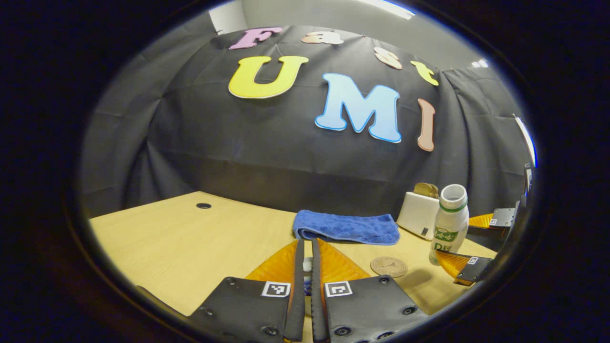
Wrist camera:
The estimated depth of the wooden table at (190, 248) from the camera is 216mm.
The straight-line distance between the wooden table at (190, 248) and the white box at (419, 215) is 732mm.
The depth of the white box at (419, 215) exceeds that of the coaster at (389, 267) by 220mm.
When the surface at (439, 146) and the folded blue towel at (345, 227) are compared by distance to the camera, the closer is the folded blue towel at (345, 227).
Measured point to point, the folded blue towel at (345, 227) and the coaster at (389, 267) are 226mm apart.
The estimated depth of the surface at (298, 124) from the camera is 633mm.
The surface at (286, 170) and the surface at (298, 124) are 232mm apart.
